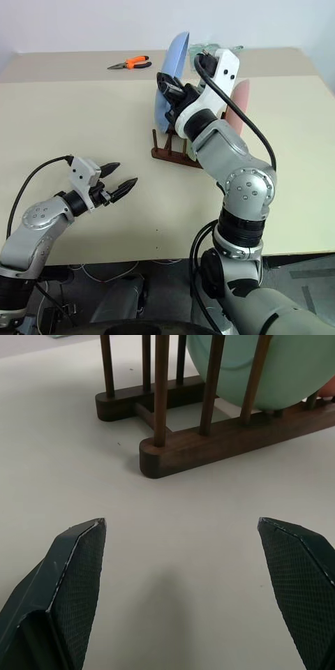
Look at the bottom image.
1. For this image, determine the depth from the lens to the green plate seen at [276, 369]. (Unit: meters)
0.182 metres
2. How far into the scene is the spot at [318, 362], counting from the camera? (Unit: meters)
0.174 metres
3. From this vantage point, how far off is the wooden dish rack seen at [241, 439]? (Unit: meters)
0.208 metres
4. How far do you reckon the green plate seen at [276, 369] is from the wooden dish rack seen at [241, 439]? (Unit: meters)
0.050 metres
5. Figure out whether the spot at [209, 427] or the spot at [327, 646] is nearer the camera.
The spot at [327, 646]
